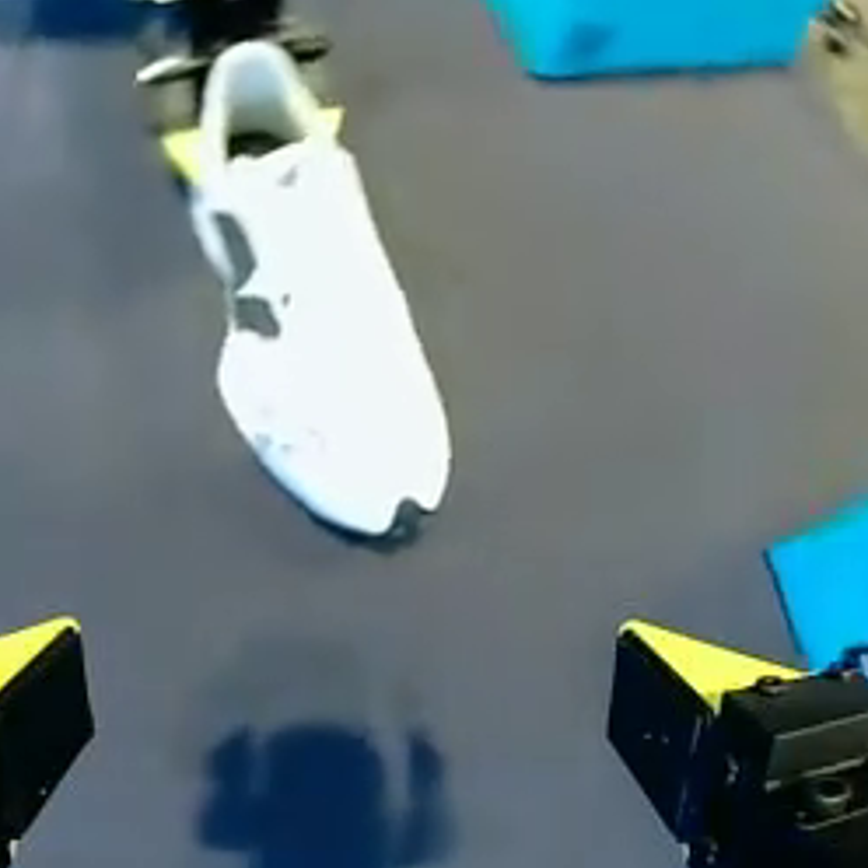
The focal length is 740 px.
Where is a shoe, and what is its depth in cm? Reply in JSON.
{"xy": [330, 397], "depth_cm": 37.5}
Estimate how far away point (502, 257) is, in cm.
49.5
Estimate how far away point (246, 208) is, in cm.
39.4
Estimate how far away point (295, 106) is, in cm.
43.5
